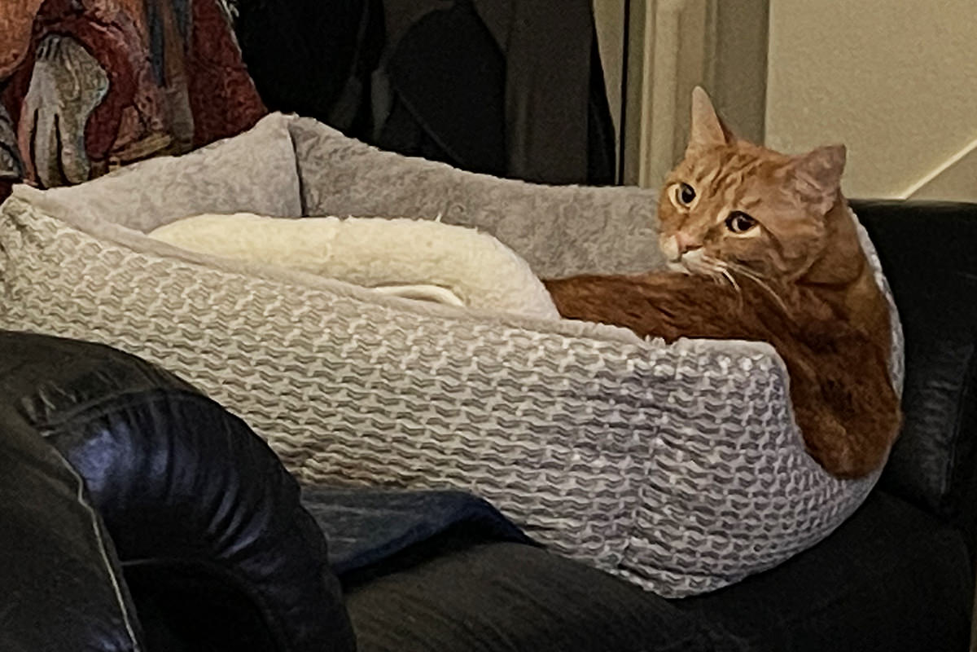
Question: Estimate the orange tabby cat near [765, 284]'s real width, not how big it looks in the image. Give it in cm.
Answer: approx. 16.7 cm

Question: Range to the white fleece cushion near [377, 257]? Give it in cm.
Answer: approx. 144.7 cm

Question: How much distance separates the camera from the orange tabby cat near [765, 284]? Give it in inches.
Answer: approx. 64.9 in

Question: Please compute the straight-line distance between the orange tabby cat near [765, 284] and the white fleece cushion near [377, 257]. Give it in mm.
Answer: approx. 350 mm

